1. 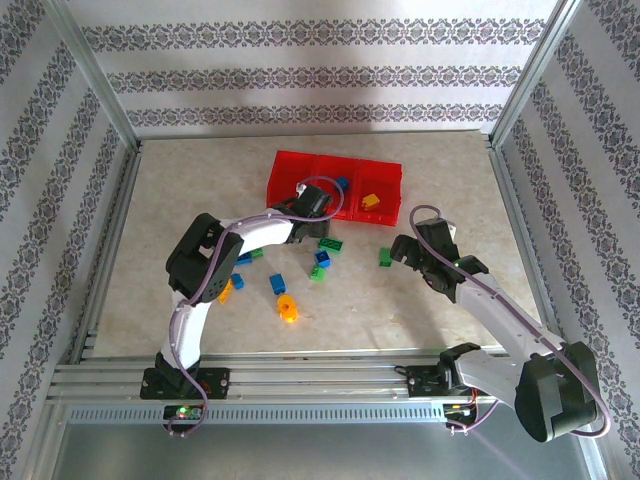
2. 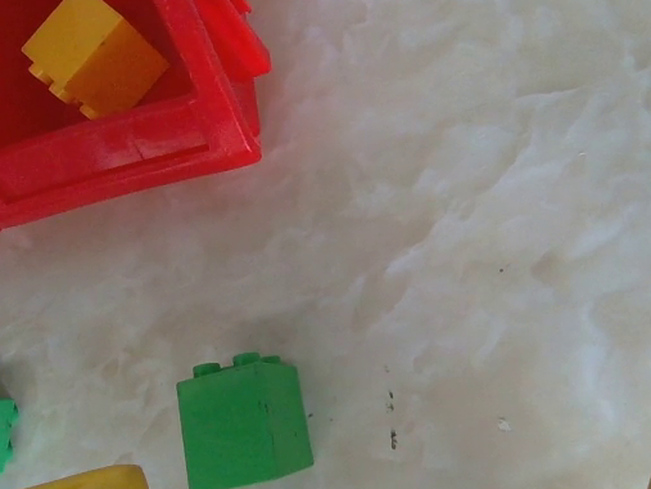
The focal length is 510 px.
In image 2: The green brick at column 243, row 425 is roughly 42 mm across.
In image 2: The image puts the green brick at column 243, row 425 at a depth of 164 mm.
